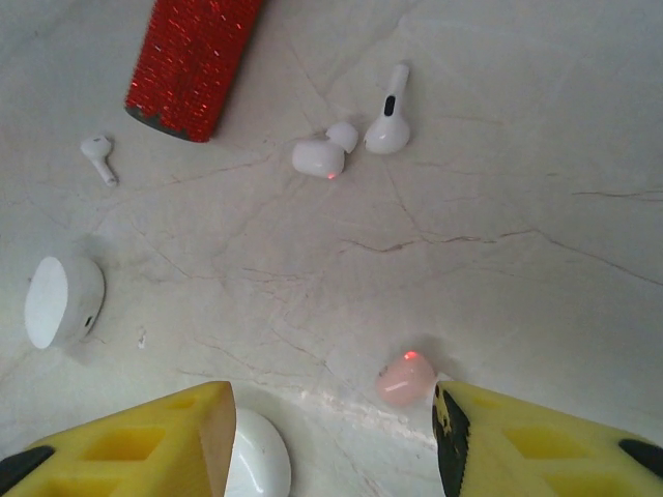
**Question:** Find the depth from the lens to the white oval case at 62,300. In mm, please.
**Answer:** Close to 226mm.

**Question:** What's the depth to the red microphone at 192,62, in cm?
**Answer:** 16.5cm or so.

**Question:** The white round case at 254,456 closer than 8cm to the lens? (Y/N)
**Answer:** N

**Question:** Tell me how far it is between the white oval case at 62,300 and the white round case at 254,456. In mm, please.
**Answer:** Just about 146mm.

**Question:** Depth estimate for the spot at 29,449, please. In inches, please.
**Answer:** I'd estimate 2.5in.

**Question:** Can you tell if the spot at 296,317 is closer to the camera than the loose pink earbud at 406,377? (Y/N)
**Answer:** N

